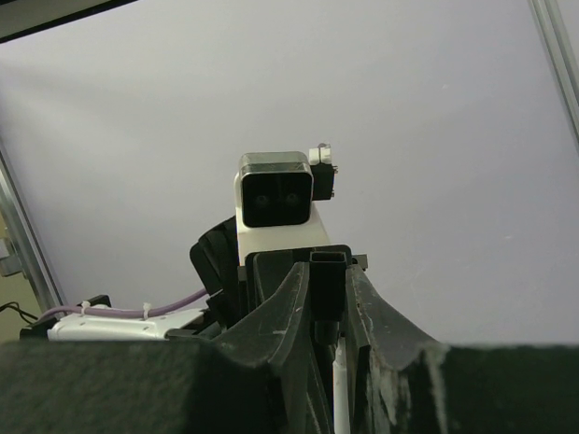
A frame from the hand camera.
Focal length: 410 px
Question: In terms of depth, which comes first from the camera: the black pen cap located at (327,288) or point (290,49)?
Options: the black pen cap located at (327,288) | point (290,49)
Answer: the black pen cap located at (327,288)

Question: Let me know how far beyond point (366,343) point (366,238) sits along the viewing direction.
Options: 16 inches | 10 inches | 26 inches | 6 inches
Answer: 26 inches

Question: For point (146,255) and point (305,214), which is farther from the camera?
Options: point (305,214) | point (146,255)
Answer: point (146,255)

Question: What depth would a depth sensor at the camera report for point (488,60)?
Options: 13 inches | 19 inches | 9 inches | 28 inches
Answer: 28 inches

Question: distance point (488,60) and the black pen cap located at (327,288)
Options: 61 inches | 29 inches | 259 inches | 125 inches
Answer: 29 inches

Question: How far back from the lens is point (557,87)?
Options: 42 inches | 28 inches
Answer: 28 inches

